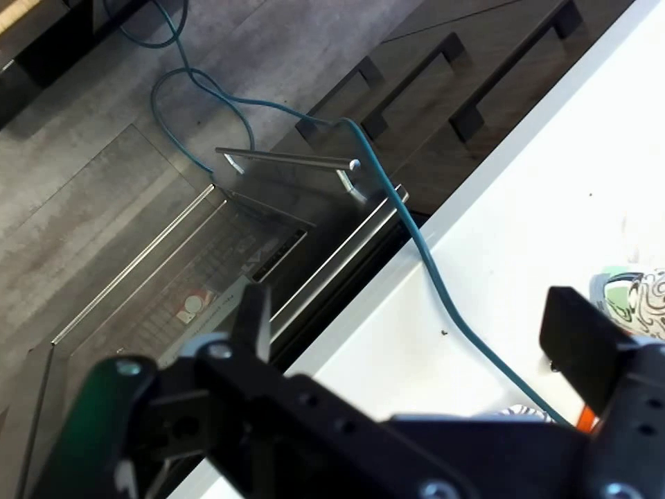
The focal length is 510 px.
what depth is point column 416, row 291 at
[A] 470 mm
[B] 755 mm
[A] 470 mm

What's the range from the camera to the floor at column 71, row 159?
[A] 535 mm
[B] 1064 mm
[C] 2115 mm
[B] 1064 mm

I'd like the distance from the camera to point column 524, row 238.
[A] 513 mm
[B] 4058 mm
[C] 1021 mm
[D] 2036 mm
[A] 513 mm

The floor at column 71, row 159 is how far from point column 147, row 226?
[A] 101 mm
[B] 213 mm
[B] 213 mm

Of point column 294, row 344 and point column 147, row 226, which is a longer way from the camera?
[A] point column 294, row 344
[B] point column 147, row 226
[B] point column 147, row 226

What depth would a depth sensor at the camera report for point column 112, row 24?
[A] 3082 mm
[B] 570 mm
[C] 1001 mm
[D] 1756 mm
[C] 1001 mm

